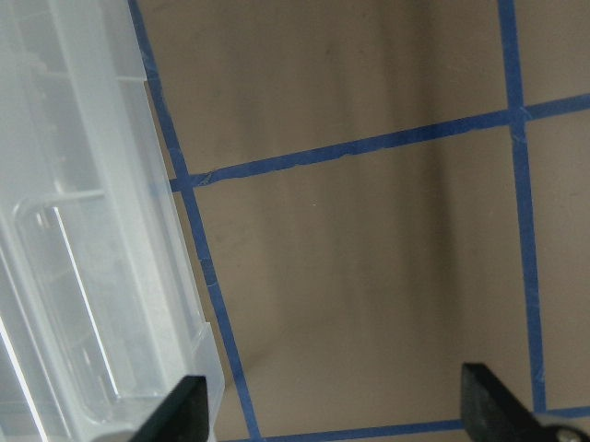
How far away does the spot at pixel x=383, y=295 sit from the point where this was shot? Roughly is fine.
330 mm
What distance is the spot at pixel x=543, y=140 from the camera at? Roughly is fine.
286 mm
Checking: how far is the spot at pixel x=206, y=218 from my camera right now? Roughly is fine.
330 mm
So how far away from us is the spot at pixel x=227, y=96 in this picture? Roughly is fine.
303 mm
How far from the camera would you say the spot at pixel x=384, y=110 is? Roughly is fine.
293 mm
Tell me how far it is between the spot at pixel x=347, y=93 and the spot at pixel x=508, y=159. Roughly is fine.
119 mm
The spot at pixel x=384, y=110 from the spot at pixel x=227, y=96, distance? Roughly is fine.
110 mm
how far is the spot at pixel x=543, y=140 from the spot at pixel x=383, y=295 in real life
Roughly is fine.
155 mm
